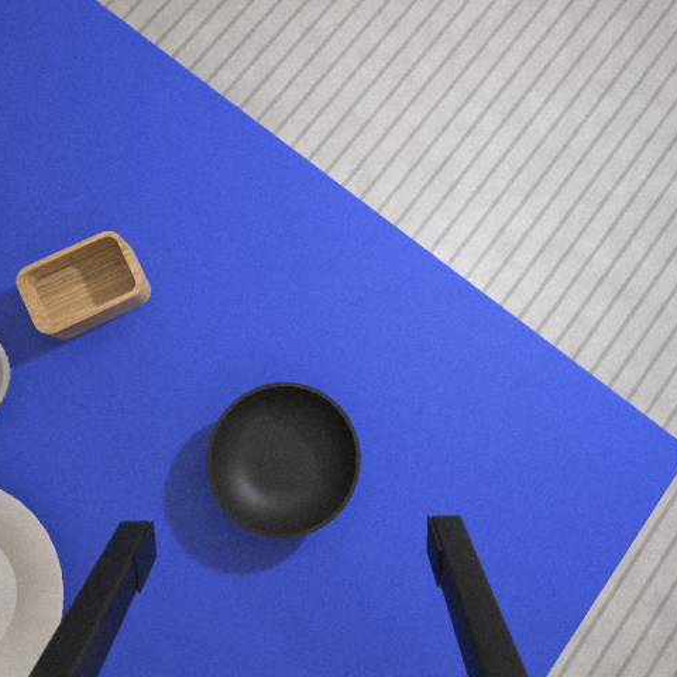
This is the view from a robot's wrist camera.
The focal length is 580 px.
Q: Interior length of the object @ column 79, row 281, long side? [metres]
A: 0.070
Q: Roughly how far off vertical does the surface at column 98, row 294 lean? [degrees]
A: 90
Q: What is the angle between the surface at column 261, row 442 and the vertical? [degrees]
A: 90
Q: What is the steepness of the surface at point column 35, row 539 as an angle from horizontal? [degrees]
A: 15
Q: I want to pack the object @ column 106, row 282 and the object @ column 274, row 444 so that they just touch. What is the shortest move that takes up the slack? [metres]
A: 0.101
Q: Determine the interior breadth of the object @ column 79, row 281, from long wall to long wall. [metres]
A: 0.044
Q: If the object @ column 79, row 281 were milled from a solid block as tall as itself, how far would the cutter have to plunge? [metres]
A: 0.023
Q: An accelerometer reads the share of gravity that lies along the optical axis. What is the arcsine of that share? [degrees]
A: 81
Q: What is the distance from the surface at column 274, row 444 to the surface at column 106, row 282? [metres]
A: 0.172
